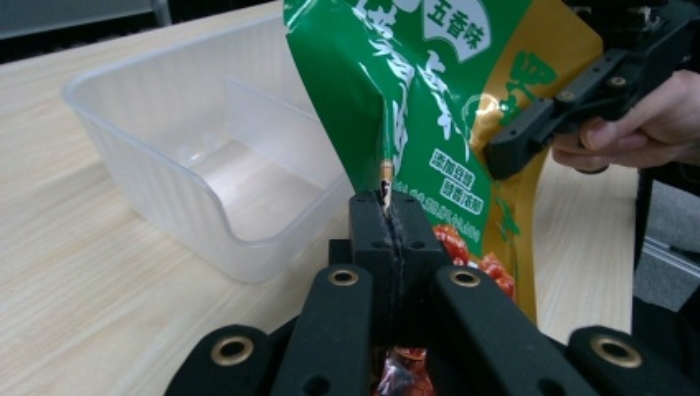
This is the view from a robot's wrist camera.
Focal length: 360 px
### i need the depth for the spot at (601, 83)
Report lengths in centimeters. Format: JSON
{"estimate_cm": 17.8}

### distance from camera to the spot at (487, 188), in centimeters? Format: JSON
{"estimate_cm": 16.0}

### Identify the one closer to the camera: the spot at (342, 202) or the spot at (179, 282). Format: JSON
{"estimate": "spot at (179, 282)"}

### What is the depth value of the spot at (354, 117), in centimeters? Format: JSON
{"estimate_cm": 11.8}

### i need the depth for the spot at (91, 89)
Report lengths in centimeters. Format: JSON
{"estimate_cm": 20.6}

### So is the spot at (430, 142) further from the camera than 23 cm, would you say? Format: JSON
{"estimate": false}

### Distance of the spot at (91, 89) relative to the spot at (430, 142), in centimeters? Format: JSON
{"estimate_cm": 19.8}

